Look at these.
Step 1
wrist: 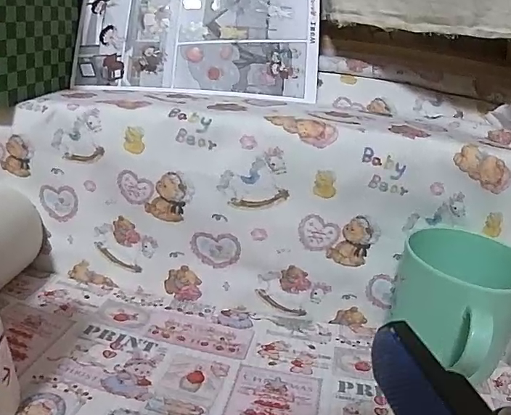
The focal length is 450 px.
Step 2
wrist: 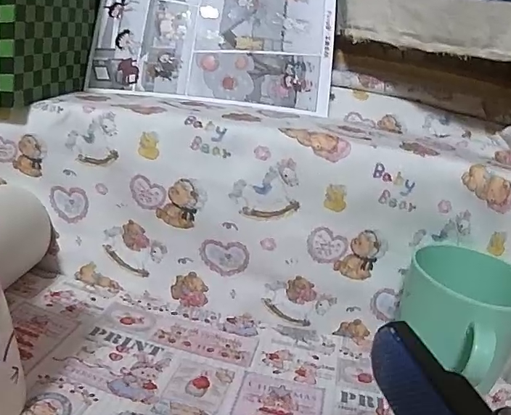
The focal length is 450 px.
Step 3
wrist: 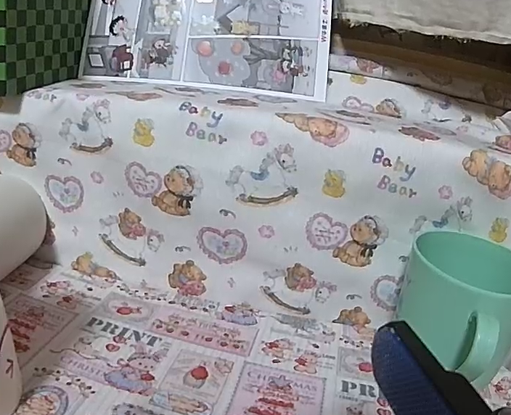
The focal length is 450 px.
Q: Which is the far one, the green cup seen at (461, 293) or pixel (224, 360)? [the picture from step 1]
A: Pixel (224, 360).
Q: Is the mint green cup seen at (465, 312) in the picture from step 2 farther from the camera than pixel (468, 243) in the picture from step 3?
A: No.
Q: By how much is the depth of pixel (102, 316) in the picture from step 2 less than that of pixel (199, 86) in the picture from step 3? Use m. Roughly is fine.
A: 0.06 meters.
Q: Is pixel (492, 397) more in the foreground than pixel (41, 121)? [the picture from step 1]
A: Yes.
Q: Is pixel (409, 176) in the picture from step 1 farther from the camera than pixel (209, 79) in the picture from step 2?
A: No.
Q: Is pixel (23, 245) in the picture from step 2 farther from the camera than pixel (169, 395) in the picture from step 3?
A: Yes.
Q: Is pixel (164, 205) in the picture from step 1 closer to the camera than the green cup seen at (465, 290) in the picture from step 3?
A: No.
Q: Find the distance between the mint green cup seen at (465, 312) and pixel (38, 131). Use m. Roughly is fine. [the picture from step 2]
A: 0.31 meters.
